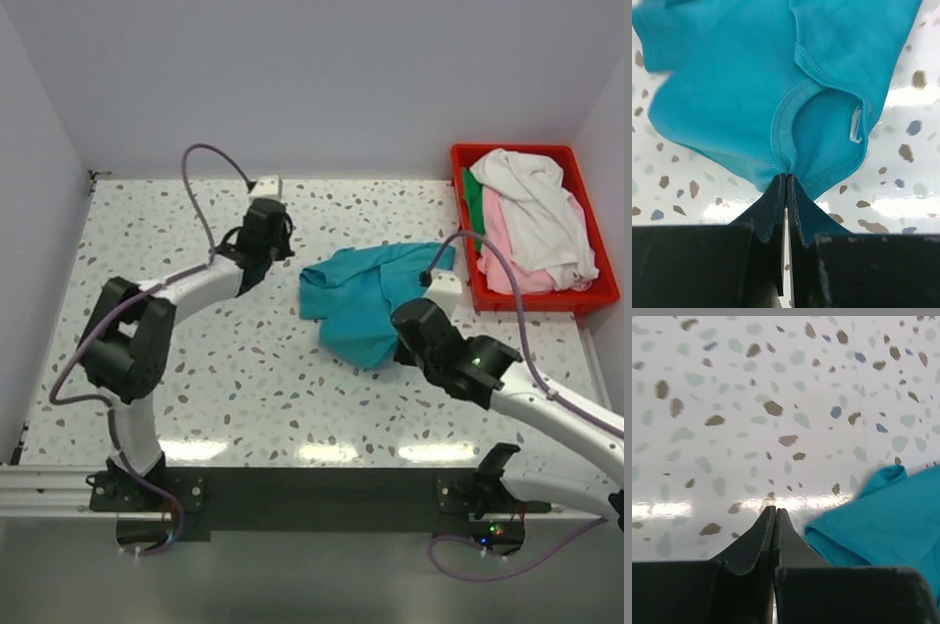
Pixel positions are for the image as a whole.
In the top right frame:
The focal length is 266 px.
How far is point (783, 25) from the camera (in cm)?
26.5
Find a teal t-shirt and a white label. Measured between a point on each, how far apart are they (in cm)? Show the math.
Teal t-shirt: at (736, 72), depth ≈ 26.1 cm
White label: at (855, 124), depth ≈ 24.3 cm
Gap across the image ≈ 12.5 cm
Depth gap = 26.1 − 24.3 = 1.8 cm
Straight-line distance = √(gap across the image² + depth gap²) = √(12.5² + 1.8²) = 12.6 cm
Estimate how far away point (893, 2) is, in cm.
25.1
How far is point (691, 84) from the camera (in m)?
0.266
